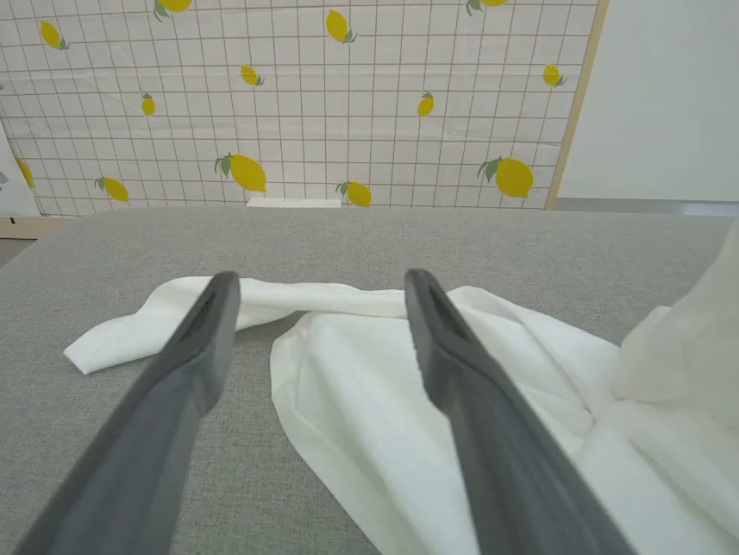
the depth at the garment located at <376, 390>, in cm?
About 23.1 cm from the camera.
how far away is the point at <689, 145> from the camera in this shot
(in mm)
Approximately 1104 mm.
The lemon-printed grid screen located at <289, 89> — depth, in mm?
That's 833 mm.
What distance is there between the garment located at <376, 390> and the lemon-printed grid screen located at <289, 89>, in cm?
It's about 76.7 cm.
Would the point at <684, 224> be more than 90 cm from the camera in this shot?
no
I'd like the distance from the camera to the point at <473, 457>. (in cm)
8.0 cm from the camera.
